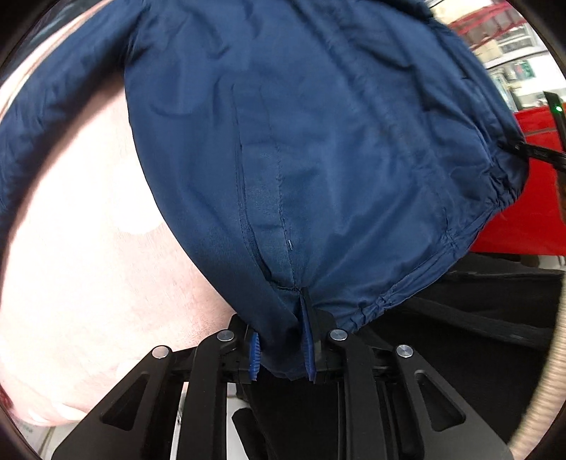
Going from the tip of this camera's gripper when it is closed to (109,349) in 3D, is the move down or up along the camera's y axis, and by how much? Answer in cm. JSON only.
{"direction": "down", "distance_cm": 7.9}

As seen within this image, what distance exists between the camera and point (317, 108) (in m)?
0.150

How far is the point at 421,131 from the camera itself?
0.541 feet

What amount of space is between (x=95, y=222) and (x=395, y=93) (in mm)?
318

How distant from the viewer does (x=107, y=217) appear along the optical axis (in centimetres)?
15.5

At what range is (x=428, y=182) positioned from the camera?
0.162m

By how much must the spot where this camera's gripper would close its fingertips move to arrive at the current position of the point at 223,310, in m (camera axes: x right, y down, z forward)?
(-0.054, 0.031, 0.057)

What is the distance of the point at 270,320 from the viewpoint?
0.327 ft

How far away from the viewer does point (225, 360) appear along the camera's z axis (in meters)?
0.067

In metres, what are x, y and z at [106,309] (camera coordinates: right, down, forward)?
(-0.170, 0.068, 0.152)

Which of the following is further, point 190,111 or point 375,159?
point 375,159

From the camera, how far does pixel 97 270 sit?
0.150m

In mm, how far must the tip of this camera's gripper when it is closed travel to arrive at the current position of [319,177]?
79

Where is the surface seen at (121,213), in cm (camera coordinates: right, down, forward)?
(-14.8, -2.2, 15.9)

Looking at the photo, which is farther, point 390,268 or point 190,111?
point 390,268

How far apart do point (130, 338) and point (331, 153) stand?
241mm

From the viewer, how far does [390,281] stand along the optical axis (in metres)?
0.146

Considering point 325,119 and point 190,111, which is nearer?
point 190,111

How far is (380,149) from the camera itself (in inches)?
6.18

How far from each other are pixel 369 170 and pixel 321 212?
0.058 m

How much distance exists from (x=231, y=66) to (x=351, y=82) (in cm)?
10.5

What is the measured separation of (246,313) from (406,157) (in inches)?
6.91

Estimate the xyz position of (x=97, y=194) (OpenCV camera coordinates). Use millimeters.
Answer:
(-177, -42, 150)

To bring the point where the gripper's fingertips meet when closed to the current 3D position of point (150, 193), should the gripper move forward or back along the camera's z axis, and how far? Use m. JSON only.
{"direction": "forward", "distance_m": 0.038}

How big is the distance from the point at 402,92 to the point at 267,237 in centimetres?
20.5
